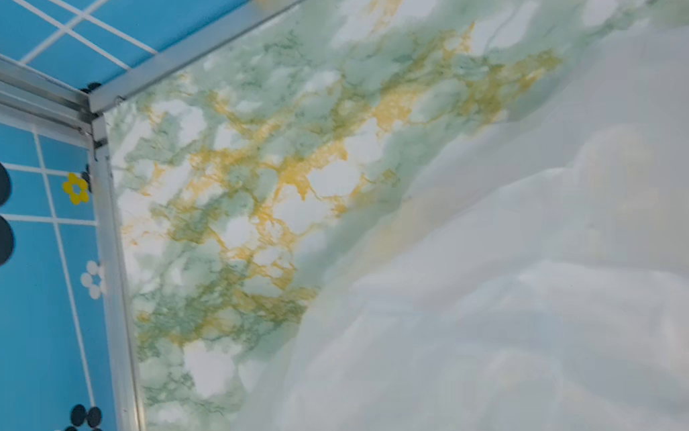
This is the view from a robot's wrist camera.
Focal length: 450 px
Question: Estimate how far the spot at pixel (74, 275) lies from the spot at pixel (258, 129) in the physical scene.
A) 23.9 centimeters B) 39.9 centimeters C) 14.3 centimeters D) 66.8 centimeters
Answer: A

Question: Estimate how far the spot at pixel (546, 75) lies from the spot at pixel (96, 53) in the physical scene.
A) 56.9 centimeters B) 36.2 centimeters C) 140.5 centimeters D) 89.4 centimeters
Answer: B

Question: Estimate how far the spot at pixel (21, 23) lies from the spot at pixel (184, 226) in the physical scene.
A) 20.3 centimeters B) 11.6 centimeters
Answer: A

